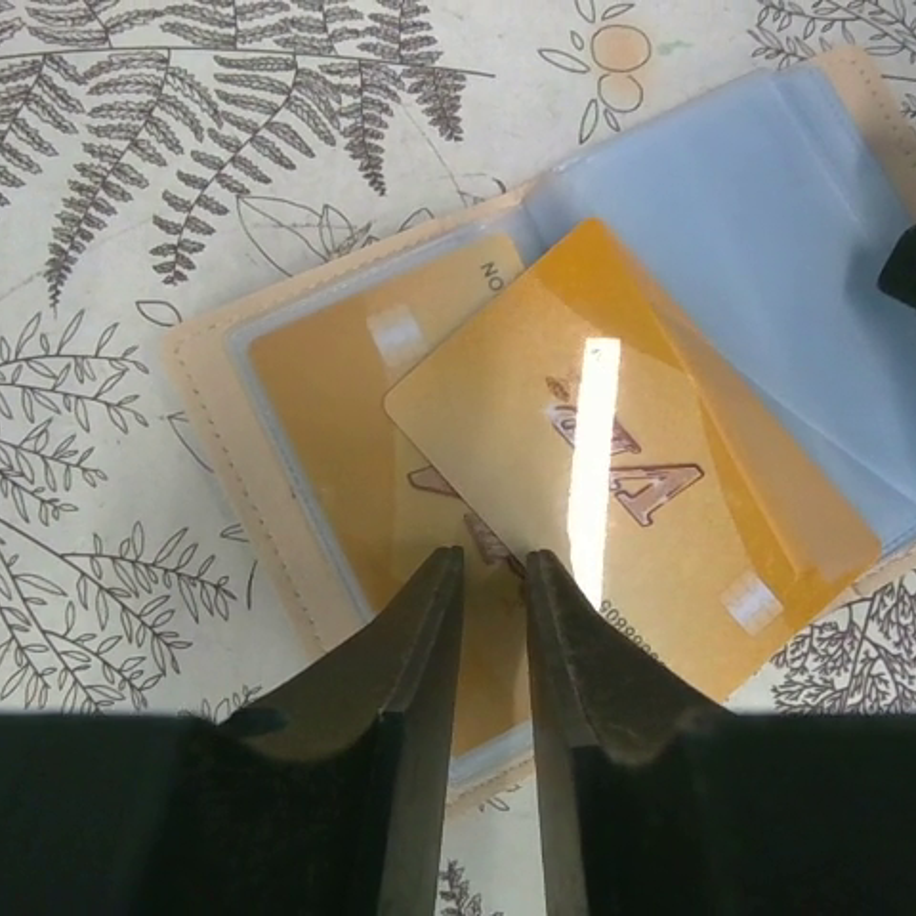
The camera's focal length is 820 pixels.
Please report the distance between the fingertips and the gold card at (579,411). Around 3.3cm
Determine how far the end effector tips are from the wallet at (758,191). Around 9.3cm
